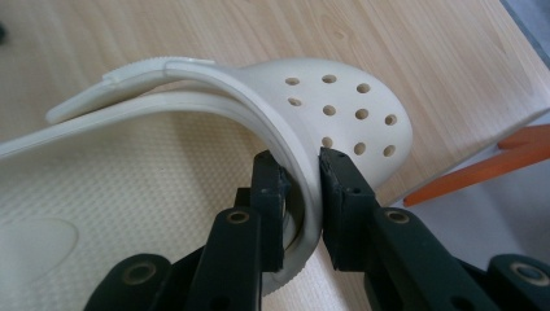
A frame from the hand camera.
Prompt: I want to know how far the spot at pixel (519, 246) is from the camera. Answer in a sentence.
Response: That's 22.1 centimetres.

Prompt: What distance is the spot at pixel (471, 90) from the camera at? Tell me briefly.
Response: Approximately 26.3 centimetres.

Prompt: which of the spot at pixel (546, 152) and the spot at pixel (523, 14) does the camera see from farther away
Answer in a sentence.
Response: The spot at pixel (523, 14) sits farther back.

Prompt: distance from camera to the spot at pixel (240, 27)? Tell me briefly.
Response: Depth: 23.5 centimetres.

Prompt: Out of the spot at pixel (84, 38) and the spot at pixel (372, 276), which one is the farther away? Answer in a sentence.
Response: The spot at pixel (84, 38) lies farther out.

